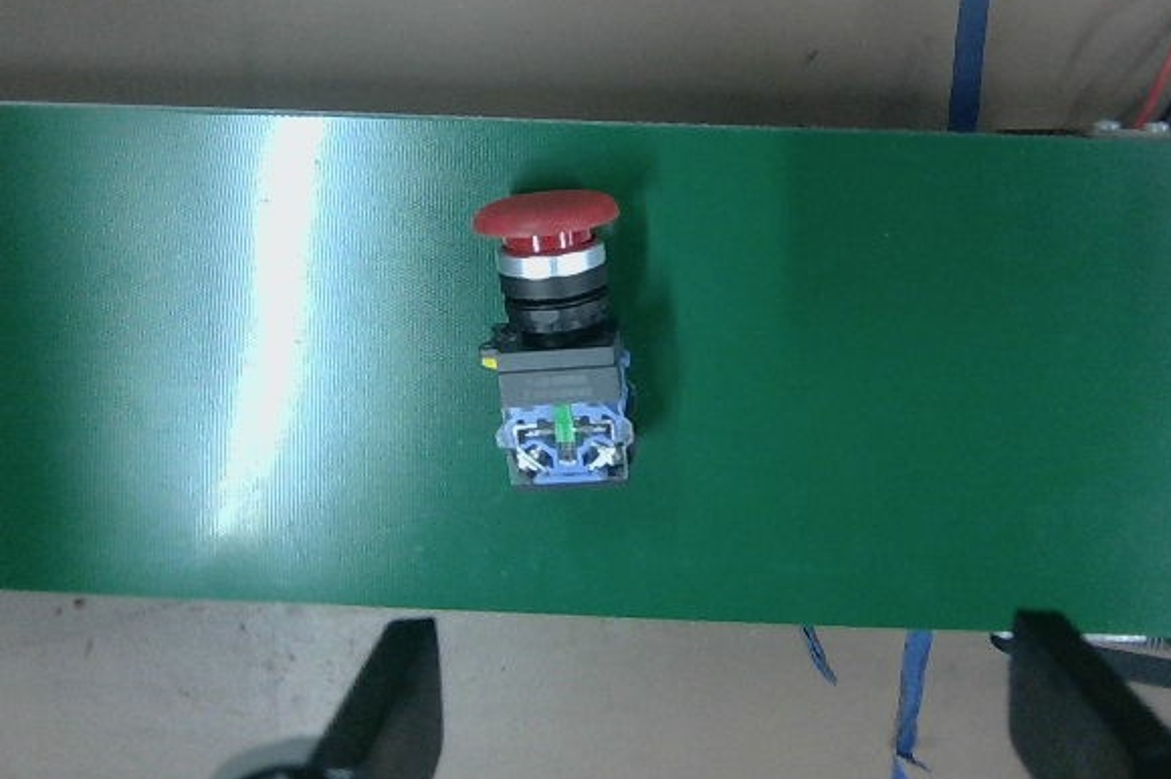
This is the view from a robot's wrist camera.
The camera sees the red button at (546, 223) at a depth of 24.3 cm.
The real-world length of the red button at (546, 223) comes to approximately 3.5 cm.
